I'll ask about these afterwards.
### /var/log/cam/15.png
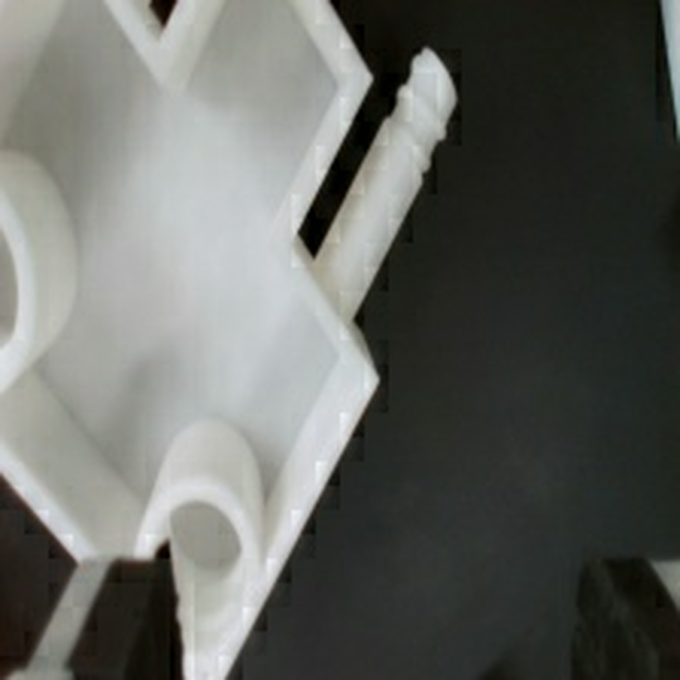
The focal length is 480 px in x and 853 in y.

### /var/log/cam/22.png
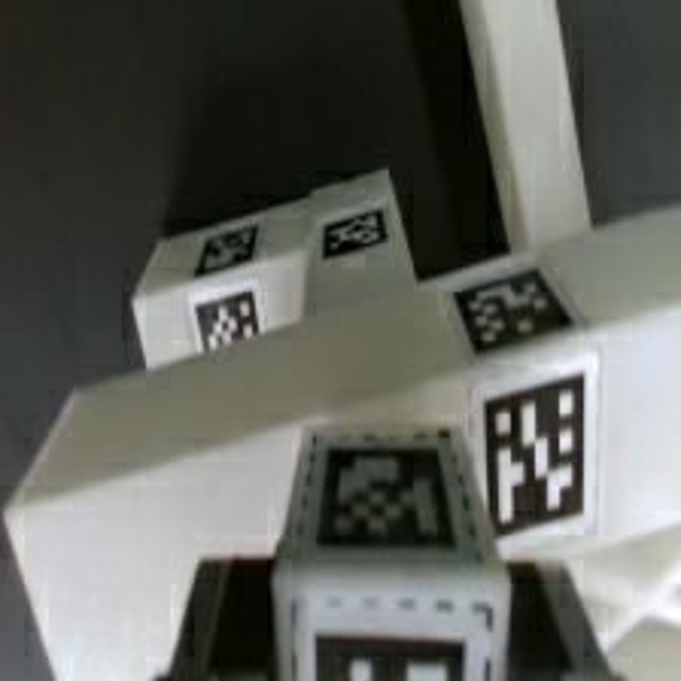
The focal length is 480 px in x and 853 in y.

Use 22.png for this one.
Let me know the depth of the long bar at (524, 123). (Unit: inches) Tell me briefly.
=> About 6.1 inches from the camera.
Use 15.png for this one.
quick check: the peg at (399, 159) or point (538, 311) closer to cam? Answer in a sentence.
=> The nearer one is the peg at (399, 159).
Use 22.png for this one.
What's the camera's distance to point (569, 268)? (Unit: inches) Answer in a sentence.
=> It's about 4.4 inches away.
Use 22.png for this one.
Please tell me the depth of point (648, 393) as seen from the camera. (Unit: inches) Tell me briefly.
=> 4.0 inches.
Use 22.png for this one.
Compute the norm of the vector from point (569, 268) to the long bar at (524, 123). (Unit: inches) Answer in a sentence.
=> It comes to 2.0 inches.
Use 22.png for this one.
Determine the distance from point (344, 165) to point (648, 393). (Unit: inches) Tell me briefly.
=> Straight line: 4.5 inches.
